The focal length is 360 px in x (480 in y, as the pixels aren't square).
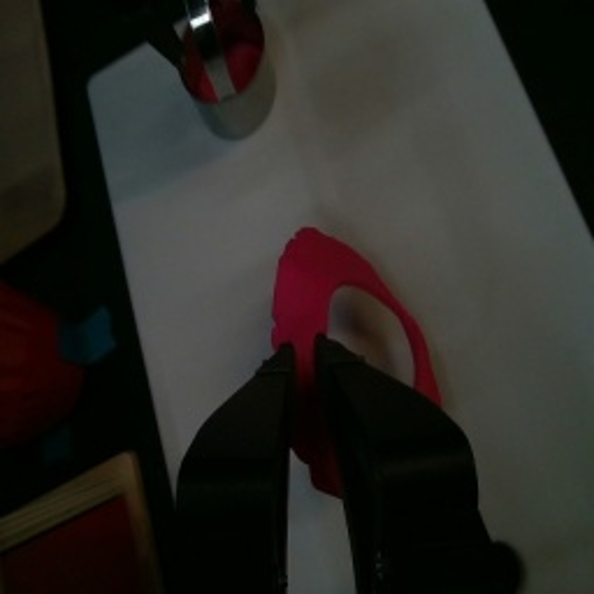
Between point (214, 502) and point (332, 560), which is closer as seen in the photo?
point (214, 502)

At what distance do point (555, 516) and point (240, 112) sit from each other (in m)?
0.25

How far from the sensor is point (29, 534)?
0.23 metres

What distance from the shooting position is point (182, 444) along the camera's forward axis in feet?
0.75

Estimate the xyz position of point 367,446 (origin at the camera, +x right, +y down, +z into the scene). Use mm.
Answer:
(15, 24, 79)

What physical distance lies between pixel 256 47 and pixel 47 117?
16.9 centimetres

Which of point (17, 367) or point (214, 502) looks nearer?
point (214, 502)

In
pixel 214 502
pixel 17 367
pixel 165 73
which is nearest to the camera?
pixel 214 502

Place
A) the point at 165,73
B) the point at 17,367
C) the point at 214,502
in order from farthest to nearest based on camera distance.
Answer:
the point at 165,73 → the point at 17,367 → the point at 214,502

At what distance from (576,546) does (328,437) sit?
16.1 cm

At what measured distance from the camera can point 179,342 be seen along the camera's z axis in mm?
237

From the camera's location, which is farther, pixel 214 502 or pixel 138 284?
pixel 138 284

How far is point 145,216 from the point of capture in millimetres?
252

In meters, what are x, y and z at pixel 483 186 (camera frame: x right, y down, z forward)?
(0.114, -0.054, 0.223)

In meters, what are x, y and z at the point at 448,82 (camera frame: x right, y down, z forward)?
(0.098, -0.108, 0.235)

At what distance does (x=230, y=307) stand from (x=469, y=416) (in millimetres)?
152

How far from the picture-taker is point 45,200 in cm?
26.3

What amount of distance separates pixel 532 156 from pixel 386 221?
0.308 feet

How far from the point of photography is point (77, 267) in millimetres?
255

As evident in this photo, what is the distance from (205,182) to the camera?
24.9cm

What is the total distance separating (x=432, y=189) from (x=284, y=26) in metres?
0.14

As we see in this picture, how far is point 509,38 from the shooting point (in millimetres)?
232

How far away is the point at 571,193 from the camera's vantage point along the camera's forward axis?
8.47 inches
